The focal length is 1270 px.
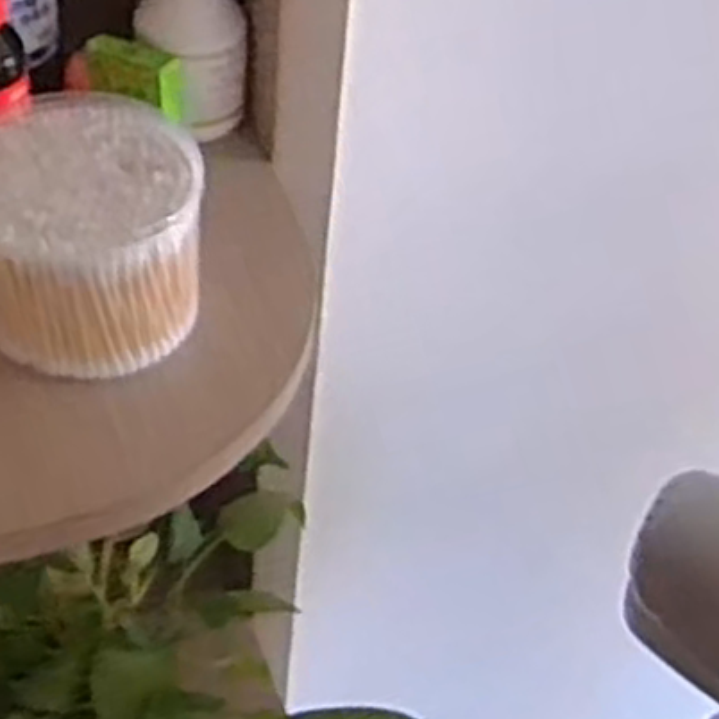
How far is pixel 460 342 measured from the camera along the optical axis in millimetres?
1299

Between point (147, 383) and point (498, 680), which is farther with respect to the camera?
point (498, 680)

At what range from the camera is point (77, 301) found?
50.6cm

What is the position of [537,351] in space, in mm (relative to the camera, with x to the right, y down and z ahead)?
(177, -8, 1263)

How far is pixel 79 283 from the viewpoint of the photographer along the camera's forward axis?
49.8cm

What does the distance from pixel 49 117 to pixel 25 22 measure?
0.093m

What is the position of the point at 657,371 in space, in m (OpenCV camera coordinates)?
(0.279, 0.011, 1.192)

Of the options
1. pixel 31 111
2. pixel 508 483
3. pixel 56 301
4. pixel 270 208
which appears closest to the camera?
pixel 56 301

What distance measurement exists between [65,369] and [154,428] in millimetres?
46

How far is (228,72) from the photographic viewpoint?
0.638 metres

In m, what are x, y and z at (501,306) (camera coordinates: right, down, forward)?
(0.140, -0.052, 1.256)

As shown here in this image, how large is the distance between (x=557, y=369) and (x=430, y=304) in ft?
0.473

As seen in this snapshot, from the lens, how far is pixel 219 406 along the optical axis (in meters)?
0.537

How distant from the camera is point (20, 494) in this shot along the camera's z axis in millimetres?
501

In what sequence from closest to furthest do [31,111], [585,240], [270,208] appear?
[31,111] → [270,208] → [585,240]

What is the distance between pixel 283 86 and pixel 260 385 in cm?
16.1

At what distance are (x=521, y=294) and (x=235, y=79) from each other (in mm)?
637

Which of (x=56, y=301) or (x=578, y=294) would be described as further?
(x=578, y=294)

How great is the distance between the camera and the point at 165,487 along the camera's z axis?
0.515 meters

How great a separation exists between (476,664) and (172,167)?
0.995 m

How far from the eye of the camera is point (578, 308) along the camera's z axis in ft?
3.978

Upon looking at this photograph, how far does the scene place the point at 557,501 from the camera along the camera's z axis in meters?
1.310

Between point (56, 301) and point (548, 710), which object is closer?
point (56, 301)
